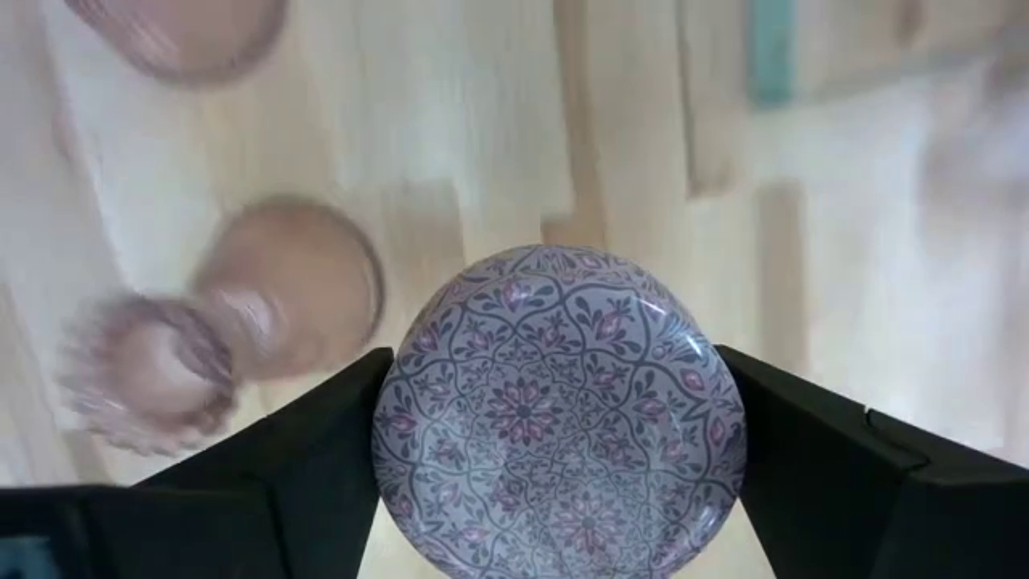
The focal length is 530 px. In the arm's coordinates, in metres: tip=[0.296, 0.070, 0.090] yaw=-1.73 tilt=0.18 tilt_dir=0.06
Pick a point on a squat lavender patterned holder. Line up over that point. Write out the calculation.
Squat lavender patterned holder: pixel (557, 409)
Going straight down, the gripper lands at: (561, 375)
Offset right in the image ≈ -0.001 m
Offset up in the image ≈ 0.002 m
Image right, in the arm's axes = (cos(yaw), sin(yaw)) = (cos(-1.73), sin(-1.73)) = (-0.159, -0.987)
Image up, in the arm's axes = (-sin(yaw), cos(yaw)) = (0.987, -0.159)
Move = offset right · image right + offset up · image up = -0.001 · (-0.159, -0.987) + 0.002 · (0.987, -0.159) = (0.002, 0.001) m
Target = tip + move = (0.296, 0.070) + (0.002, 0.001) = (0.298, 0.071) m
Distance to move = √(0.002² + 0.001²) = 0.002 m
Lined up before moving (within 0.02 m)? 0.002 < 0.02, so yes
